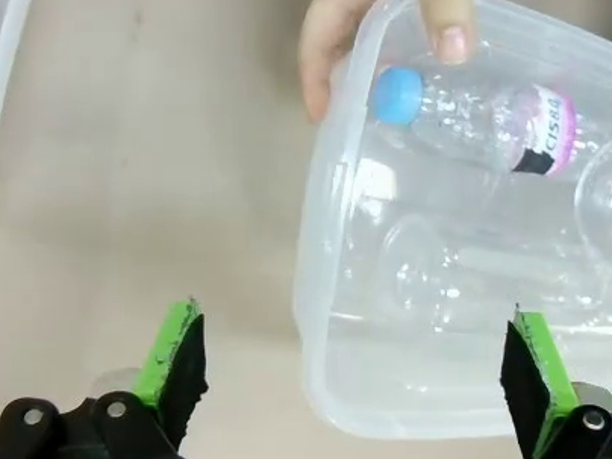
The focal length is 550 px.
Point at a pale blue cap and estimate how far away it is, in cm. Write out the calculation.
Position in the image: (396, 94)
Edges: (393, 122), (401, 67)
Size in pixels = √((401 − 393)² + (122 − 67)²) = 56 px
Physical size ≈ 3.1 cm
Depth = focal length × physical size ÷ size in pixels = 550 × 3.1 ÷ 56 = 30.4 cm
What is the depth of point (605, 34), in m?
0.476
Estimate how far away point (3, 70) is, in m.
0.307
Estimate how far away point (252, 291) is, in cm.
37.1
